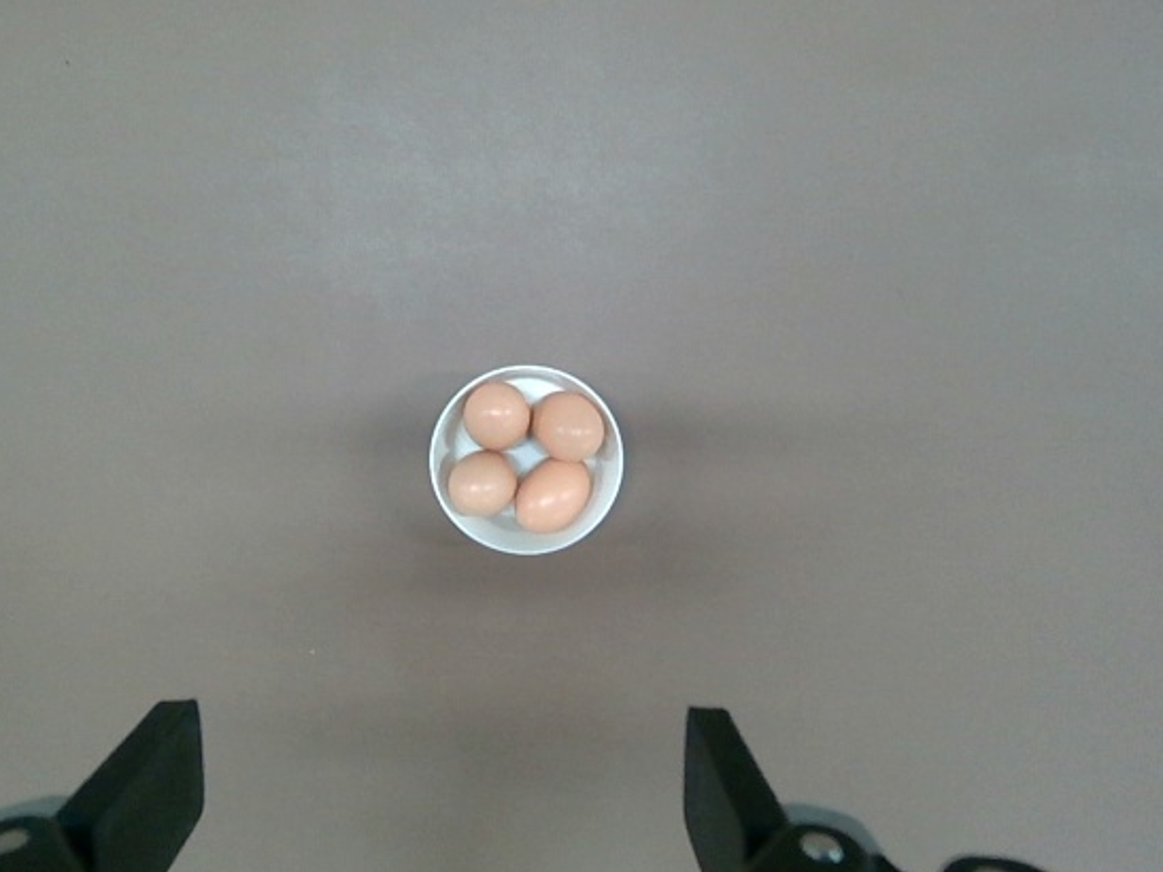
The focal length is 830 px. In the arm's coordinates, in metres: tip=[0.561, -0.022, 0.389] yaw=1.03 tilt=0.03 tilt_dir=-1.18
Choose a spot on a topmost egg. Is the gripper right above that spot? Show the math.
Topmost egg: at (496, 411)
Where the gripper would land: (492, 442)
Error right in the image ≈ 0.003 m
Error up in the image ≈ 0.019 m
Image right, in the arm's axes = (cos(yaw), sin(yaw)) = (cos(1.03), sin(1.03)) = (0.515, 0.857)
Image up, in the arm's axes = (-sin(yaw), cos(yaw)) = (-0.857, 0.515)
Move = error right × image right + error up × image up = 0.003 × (0.515, 0.857) + 0.019 × (-0.857, 0.515) = (-0.015, 0.012) m
New position = tip + move = (0.561, -0.022) + (-0.015, 0.012) = (0.546, -0.010) m
Length of the move = √((-0.015)² + 0.012²) = 0.019 m
Lined up (within 0.02 m)? 0.019 < 0.02, so yes
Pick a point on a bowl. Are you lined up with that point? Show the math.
Bowl: at (496, 532)
Where the gripper would land: (492, 442)
Error right in the image ≈ 0.001 m
Error up in the image ≈ -0.061 m
Image right, in the arm's axes = (cos(yaw), sin(yaw)) = (cos(1.03), sin(1.03)) = (0.515, 0.857)
Image up, in the arm's axes = (-sin(yaw), cos(yaw)) = (-0.857, 0.515)
Move = error right × image right + error up × image up = 0.001 × (0.515, 0.857) + (-0.061) × (-0.857, 0.515) = (0.053, -0.031) m
New position = tip + move = (0.561, -0.022) + (0.053, -0.031) = (0.614, -0.053) m
Length of the move = √(0.053² + (-0.031)²) = 0.061 m
Lined up (within 0.02 m)? 0.061 ≥ 0.02, so no
